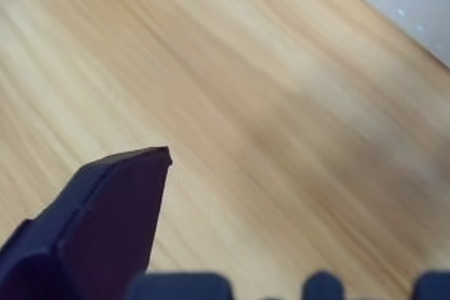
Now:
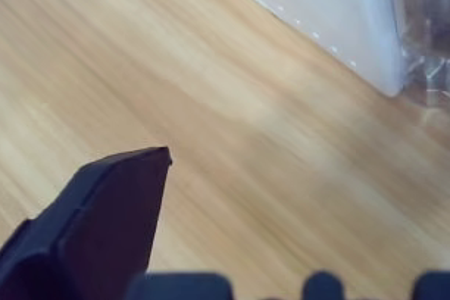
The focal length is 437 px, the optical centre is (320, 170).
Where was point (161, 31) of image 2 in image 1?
out of view
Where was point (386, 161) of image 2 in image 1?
out of view
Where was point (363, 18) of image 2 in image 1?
out of view
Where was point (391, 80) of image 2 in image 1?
out of view
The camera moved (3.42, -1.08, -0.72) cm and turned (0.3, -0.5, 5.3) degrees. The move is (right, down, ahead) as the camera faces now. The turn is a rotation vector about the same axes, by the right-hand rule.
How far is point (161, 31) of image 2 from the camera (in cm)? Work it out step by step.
In image 1: out of view, so can't triangulate
Estimated depth: about 25.6 cm
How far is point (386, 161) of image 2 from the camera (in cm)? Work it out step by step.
In image 1: out of view, so can't triangulate
Estimated depth: about 21.9 cm
